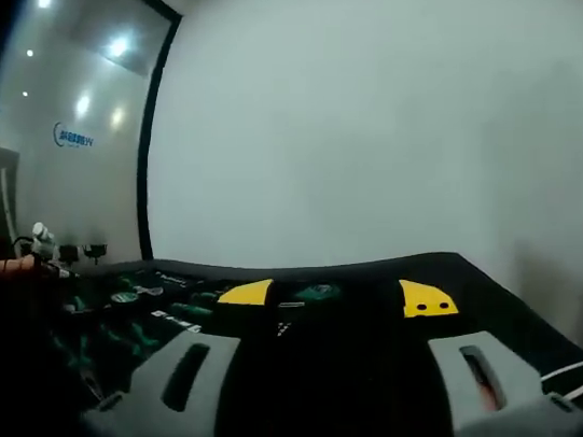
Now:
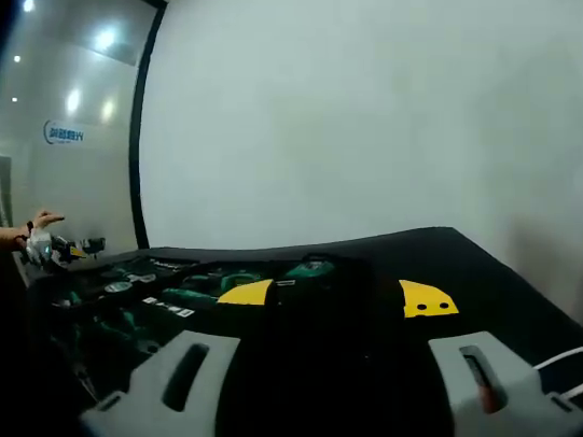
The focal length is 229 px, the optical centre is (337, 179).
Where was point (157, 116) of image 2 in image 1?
[167, 129]
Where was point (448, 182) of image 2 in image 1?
[453, 208]
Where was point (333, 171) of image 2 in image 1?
[341, 196]
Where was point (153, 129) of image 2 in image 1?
[163, 142]
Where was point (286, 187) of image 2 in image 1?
[293, 209]
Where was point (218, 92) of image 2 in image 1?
[229, 110]
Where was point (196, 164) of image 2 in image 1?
[205, 180]
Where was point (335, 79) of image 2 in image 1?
[345, 104]
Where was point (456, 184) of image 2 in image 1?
[460, 210]
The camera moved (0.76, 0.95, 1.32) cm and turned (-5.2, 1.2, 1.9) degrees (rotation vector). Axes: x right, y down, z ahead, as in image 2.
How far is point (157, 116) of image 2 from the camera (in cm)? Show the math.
Same point in image 1: (167, 129)
Lens distortion: too large to triangulate
Depth: about 79.3 cm
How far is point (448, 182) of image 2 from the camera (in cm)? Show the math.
Same point in image 1: (453, 208)
Lens distortion: too large to triangulate
Depth: about 51.9 cm
